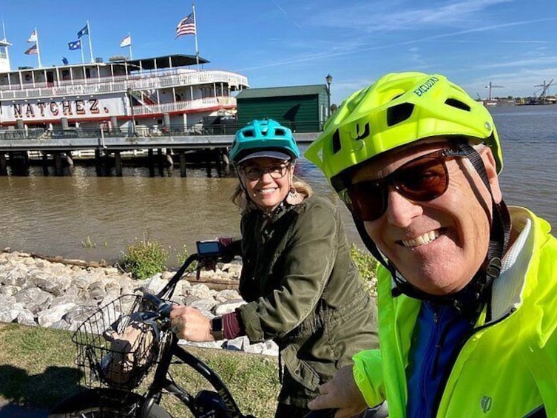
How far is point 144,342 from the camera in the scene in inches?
89.1

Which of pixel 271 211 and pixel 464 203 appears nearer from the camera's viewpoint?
pixel 464 203

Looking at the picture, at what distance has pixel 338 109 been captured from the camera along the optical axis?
4.29 ft

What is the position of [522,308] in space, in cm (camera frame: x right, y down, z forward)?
(53, 22, 96)

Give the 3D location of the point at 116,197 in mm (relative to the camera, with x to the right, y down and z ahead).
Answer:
(-8700, -637, 23848)

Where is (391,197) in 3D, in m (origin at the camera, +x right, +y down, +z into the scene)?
(0.30, -0.03, 1.17)

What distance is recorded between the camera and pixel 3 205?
22504 mm

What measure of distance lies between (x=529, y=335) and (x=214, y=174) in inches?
1189

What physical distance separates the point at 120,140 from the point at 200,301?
24.5 m

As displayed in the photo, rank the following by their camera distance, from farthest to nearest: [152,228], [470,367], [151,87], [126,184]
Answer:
1. [151,87]
2. [126,184]
3. [152,228]
4. [470,367]

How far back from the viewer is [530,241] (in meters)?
1.06

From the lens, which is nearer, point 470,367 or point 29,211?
point 470,367

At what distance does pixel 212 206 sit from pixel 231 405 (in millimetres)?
18173

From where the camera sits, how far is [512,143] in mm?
39627

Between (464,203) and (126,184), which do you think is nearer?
(464,203)

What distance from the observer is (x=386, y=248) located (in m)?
1.26

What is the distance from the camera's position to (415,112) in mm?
1101

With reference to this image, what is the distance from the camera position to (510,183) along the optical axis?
21.4 meters

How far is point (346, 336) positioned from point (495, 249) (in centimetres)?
131

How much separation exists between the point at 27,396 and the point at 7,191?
2662 cm

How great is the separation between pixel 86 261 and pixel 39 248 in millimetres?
3545

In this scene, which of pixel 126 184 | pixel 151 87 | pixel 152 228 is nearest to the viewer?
pixel 152 228

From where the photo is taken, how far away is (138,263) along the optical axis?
35.2 feet
